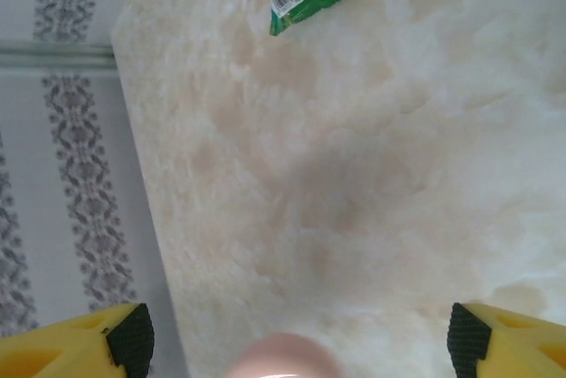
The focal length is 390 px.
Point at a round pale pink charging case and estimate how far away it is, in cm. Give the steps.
Position in the image: (284, 371)
Endpoints: (231, 371), (339, 371)
Size in the image = 339 - 231 = 108 px
Physical size ≈ 4.2 cm
Depth = focal length · physical size / size in the image = 390 · 4.2 / 108 = 15.2 cm
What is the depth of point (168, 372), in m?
0.612
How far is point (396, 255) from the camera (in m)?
0.241
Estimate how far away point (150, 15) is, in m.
0.483
